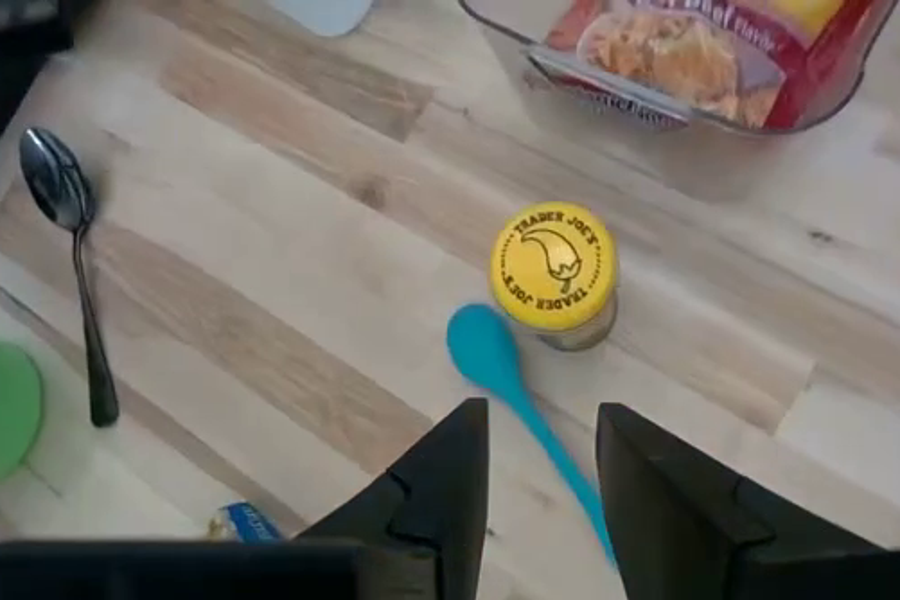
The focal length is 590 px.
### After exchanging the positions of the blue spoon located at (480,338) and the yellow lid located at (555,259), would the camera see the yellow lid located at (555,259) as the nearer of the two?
no

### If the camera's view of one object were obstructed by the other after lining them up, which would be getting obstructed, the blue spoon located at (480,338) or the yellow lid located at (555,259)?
the blue spoon

